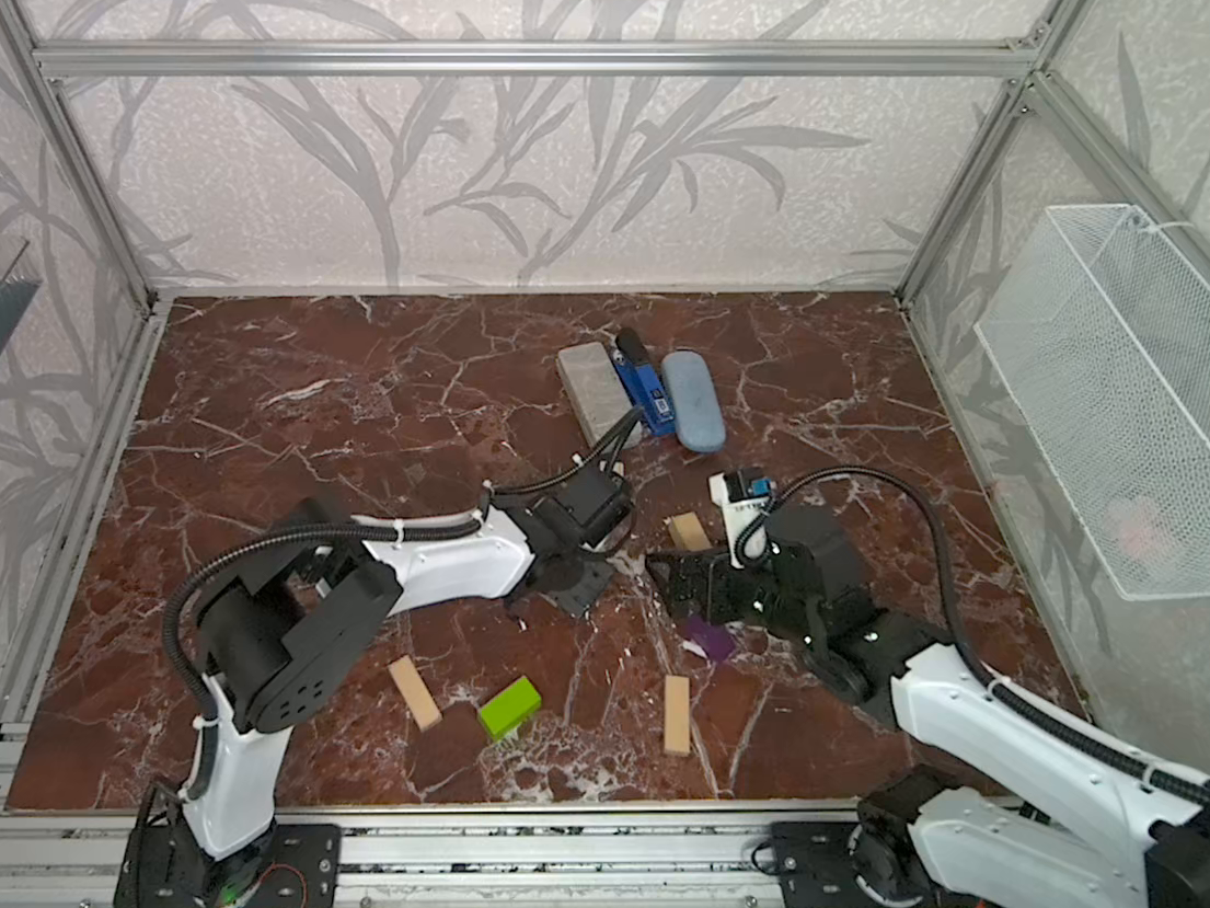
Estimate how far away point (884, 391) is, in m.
1.125
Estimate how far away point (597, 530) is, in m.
0.755
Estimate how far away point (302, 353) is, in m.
1.171
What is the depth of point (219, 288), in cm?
127.3
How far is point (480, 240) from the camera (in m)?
1.214
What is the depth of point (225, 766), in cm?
56.1
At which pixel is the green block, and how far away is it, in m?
(503, 712), 0.829 m
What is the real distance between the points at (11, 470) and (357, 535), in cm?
64.4
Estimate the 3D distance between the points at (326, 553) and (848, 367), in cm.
87.6
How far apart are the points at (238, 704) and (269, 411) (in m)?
0.635
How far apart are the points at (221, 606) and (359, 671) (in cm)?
40.2
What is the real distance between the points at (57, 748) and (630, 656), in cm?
60.5
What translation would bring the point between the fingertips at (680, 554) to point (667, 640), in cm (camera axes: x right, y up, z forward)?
-0.8, -10.2, 3.1
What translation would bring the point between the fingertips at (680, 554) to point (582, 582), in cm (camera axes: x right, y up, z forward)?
-10.9, -2.3, -2.3
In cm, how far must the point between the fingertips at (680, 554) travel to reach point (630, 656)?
12.8
